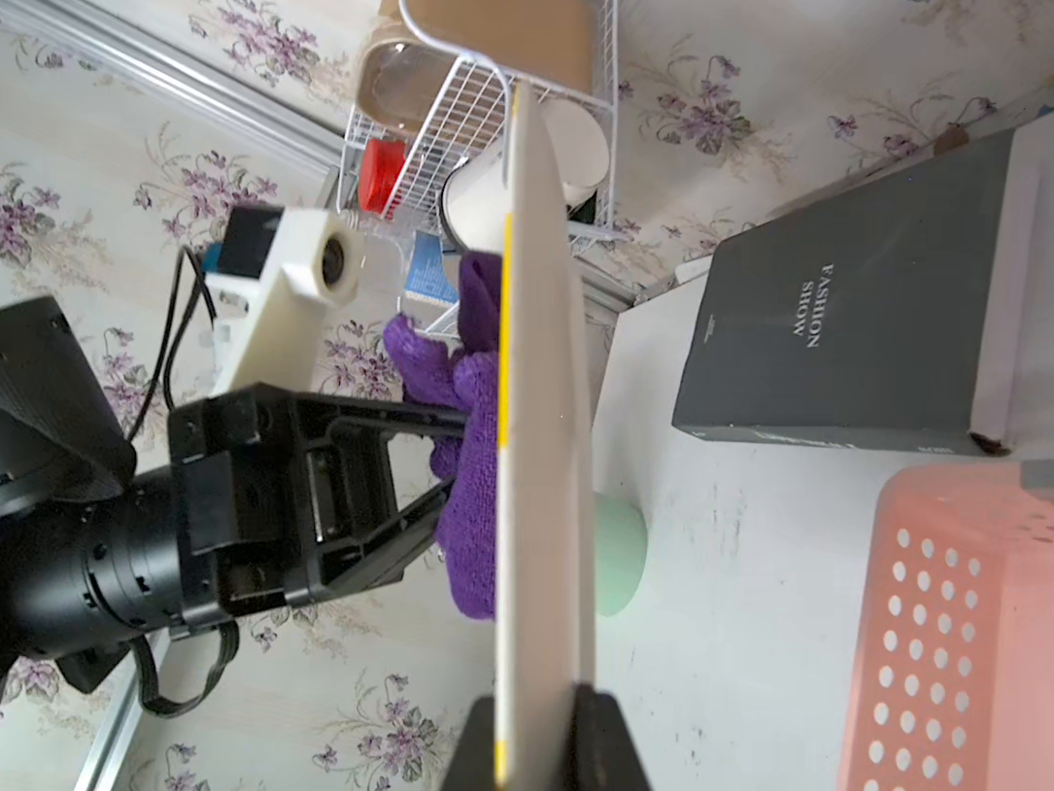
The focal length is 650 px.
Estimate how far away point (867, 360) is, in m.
0.418
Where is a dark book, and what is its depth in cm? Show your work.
Position in the image: (864, 301)
Endpoints: (846, 447), (861, 185)
Span in the image = sqrt((861 - 846)^2 + (447 - 185)^2) = 262 px
Real span ≈ 17.8 cm
Depth = focal length * real span / span in the image = 650 * 17.8 / 262 = 44.2 cm
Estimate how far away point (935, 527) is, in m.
0.316
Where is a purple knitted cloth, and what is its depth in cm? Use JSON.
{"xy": [449, 378], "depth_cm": 22.9}
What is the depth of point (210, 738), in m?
0.659
